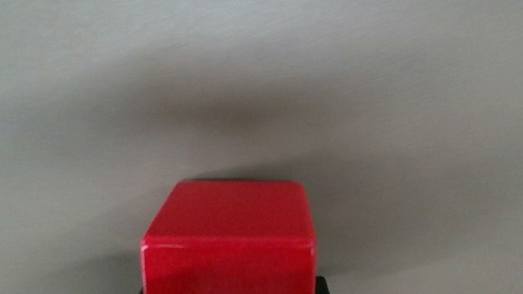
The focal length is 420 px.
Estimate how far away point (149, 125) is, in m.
0.156
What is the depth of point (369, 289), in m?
0.180
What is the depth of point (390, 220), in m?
0.172
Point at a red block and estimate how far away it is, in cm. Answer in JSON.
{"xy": [229, 246], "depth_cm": 11.7}
